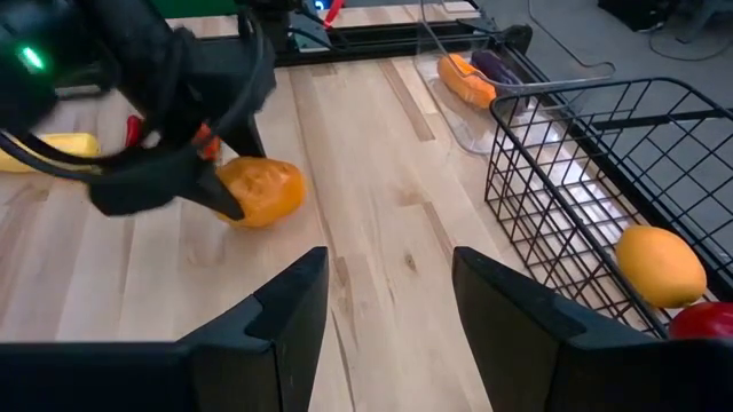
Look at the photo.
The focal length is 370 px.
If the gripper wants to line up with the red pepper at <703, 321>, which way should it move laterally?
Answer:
right
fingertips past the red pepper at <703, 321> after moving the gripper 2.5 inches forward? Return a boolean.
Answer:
false
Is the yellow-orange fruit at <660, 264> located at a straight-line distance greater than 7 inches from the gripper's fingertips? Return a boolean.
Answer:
true
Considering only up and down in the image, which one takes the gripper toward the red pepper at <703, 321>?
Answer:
down
